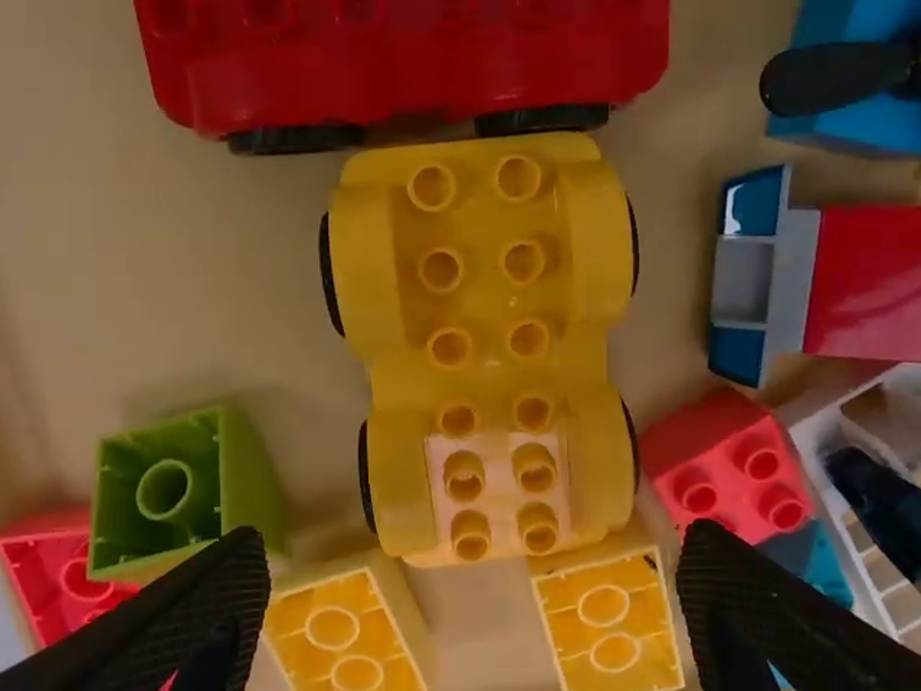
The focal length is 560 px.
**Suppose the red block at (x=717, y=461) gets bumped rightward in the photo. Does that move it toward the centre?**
No.

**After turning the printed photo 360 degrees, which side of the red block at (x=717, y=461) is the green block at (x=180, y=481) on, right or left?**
Left.

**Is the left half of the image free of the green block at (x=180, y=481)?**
No.

